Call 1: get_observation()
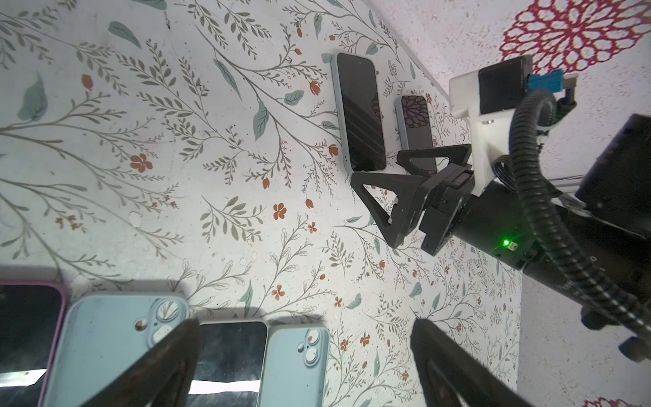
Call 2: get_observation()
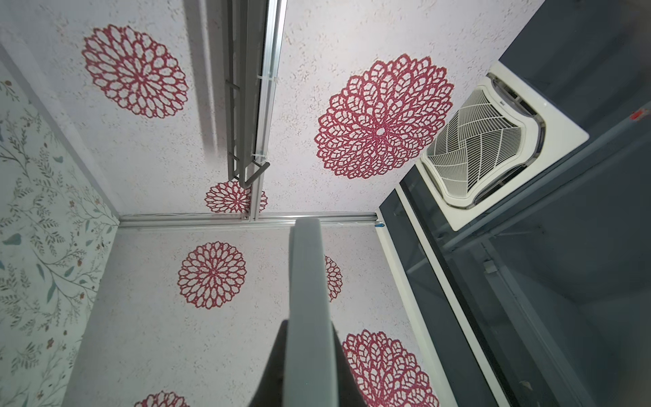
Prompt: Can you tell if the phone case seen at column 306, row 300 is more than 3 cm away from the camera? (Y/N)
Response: Y

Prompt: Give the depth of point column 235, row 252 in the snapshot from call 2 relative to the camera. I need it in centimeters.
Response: 80.2

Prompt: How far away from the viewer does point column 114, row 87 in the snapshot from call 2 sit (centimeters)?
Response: 45.8

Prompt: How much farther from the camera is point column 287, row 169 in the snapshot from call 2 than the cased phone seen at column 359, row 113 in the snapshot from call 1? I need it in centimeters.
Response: 40.8

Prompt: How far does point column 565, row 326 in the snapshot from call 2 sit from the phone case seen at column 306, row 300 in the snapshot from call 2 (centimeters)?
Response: 260.7

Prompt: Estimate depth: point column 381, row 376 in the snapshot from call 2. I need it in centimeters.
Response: 69.1

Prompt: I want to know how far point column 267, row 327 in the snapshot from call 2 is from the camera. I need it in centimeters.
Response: 69.5

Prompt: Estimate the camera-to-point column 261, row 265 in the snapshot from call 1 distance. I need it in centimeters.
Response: 23.3

